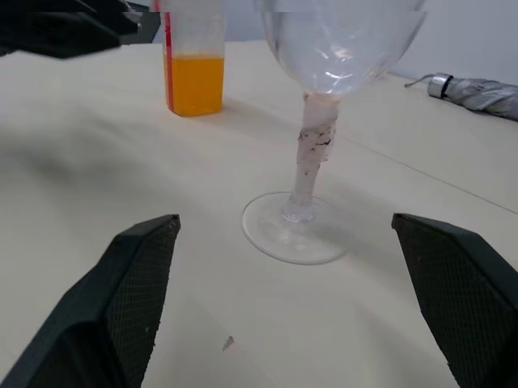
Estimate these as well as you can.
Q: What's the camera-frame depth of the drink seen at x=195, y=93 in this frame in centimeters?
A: I'd say 32.9 centimetres.
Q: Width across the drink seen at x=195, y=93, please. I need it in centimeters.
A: Roughly 5.8 centimetres.
